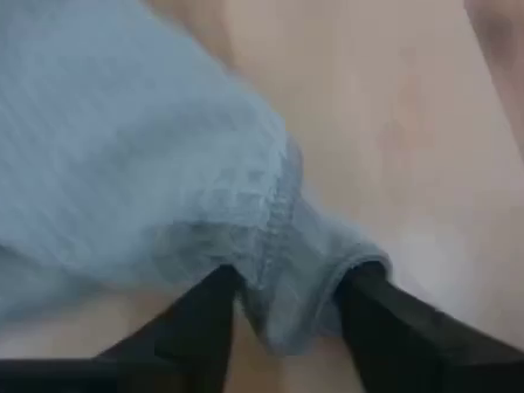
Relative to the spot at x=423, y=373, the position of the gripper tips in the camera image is higher.
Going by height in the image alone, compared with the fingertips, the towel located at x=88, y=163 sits higher.
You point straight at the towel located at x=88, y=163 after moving 2.4 inches left and 1.1 inches up.
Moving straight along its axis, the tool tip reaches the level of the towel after 0.8 inches.
